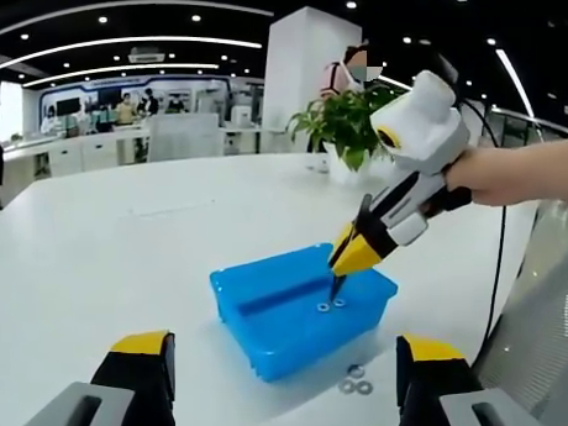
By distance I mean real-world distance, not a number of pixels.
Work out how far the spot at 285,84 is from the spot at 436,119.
3.2 m

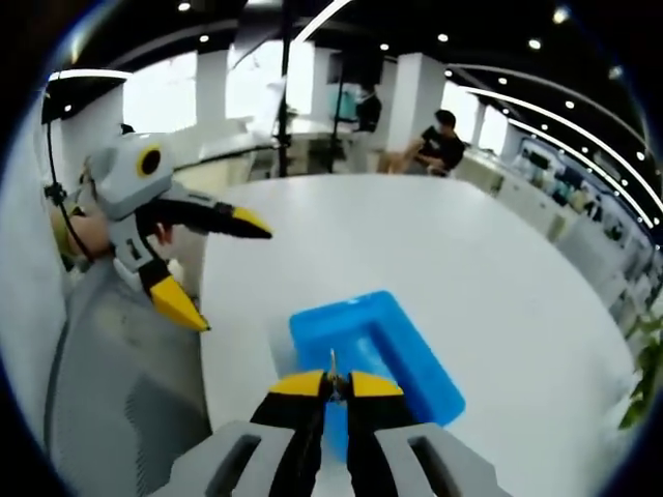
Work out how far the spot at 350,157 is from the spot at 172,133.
3.2 m

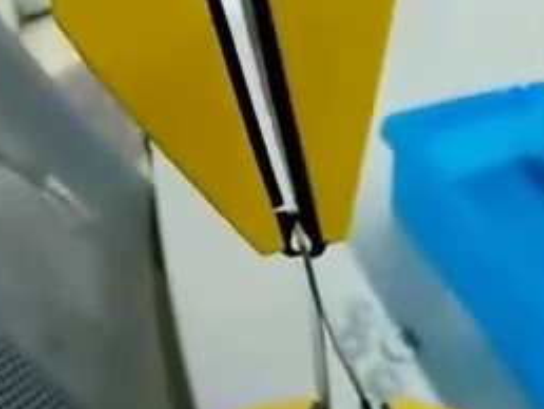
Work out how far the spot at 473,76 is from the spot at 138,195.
0.3 m

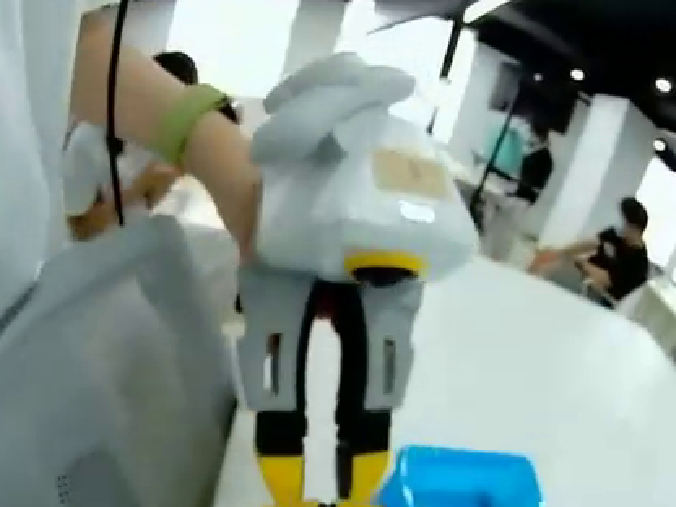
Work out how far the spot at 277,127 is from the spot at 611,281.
2.2 m

